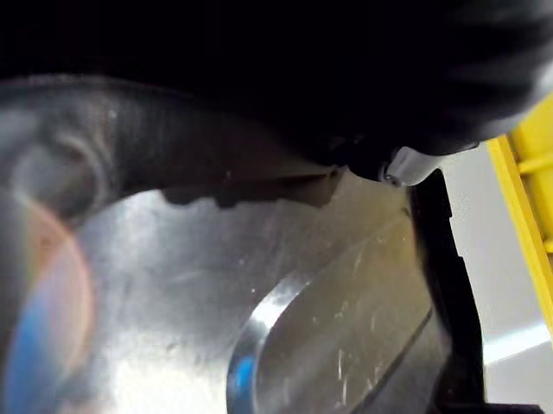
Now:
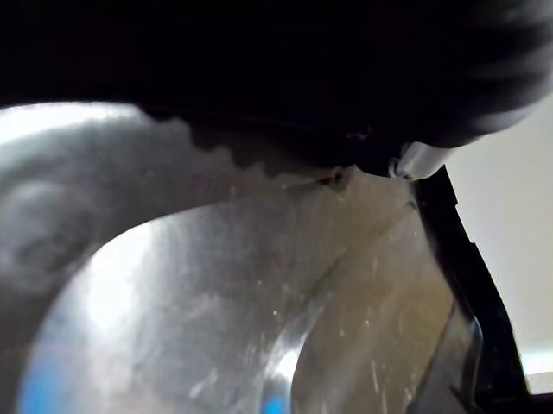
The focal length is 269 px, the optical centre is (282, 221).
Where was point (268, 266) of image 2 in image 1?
moved
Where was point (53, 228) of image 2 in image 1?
moved
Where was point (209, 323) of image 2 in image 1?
moved
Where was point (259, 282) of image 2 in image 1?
moved
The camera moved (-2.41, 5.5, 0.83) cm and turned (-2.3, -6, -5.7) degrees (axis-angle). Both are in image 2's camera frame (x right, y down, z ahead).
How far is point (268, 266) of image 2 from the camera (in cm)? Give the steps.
Match in image 1: it moved, so can't triangulate
Depth ≈ 10.5 cm
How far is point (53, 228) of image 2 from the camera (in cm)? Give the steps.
Match in image 1: it moved, so can't triangulate
Depth ≈ 8.3 cm
